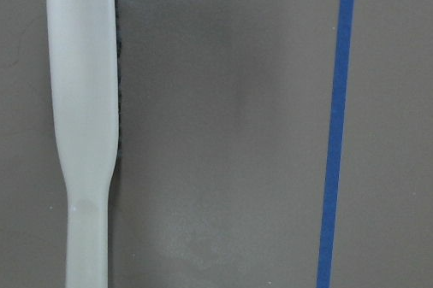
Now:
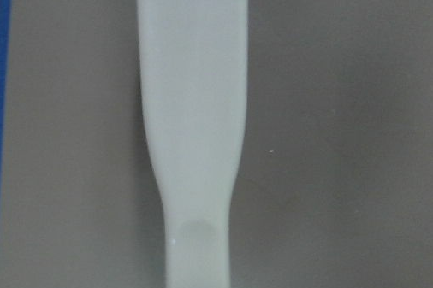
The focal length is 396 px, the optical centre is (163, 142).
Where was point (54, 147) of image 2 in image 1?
out of view
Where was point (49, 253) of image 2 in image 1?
out of view
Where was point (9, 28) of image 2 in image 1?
out of view
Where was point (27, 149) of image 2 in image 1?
out of view
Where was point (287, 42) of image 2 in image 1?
hidden
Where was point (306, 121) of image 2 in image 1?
hidden
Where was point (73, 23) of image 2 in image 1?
out of view
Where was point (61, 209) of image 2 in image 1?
out of view
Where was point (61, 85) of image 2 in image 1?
out of view
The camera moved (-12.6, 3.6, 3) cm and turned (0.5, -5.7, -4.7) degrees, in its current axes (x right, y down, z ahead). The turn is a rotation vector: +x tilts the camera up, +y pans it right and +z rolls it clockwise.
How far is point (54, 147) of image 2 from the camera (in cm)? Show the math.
In image 1: out of view, so can't triangulate
Depth ≈ 28.5 cm
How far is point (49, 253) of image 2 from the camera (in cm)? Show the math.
In image 1: out of view, so can't triangulate
Depth ≈ 29.4 cm
